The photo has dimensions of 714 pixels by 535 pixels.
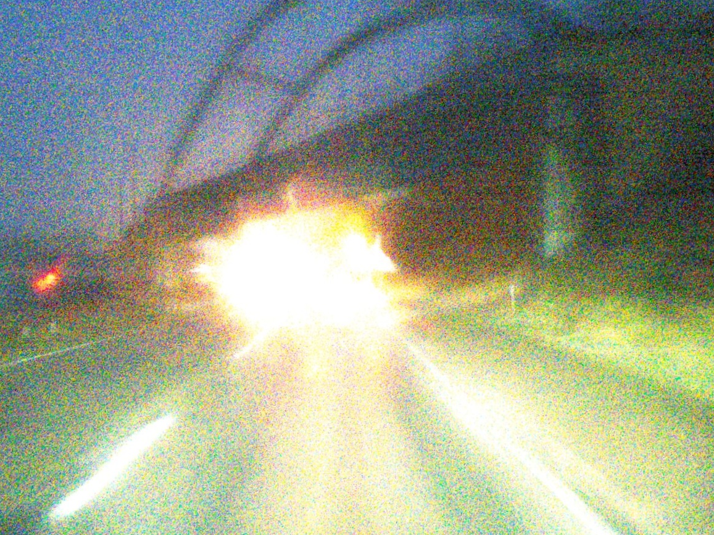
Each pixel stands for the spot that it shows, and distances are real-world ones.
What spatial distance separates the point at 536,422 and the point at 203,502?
13.7ft

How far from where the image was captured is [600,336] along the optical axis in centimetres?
1875

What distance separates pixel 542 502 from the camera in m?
6.89

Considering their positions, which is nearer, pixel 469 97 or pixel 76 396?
pixel 76 396

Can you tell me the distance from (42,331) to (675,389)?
1635cm

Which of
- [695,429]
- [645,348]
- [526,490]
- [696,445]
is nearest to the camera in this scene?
[526,490]

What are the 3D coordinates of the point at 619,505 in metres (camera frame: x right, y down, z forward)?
(1.82, 1.57, 6.89)

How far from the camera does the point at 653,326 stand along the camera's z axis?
16170 mm

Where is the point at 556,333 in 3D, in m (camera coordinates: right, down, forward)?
(4.28, 1.35, 21.40)

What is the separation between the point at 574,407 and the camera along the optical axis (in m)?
10.7

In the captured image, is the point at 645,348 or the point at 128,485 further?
the point at 645,348

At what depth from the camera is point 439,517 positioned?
6452 mm

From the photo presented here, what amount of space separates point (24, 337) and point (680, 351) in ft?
42.7

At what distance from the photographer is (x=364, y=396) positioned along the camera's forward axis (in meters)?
12.8

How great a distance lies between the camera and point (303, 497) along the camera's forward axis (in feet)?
23.0

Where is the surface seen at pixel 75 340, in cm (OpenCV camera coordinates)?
(-622, 154, 2202)

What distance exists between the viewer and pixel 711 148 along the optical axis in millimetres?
22160

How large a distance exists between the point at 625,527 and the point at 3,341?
14.6 metres

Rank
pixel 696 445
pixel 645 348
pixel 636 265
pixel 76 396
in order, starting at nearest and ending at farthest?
pixel 696 445 → pixel 76 396 → pixel 645 348 → pixel 636 265

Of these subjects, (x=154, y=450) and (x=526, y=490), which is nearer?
(x=526, y=490)

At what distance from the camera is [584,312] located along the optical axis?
2109 centimetres

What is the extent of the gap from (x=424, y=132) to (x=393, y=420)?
2793 cm

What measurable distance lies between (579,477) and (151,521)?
3.41m
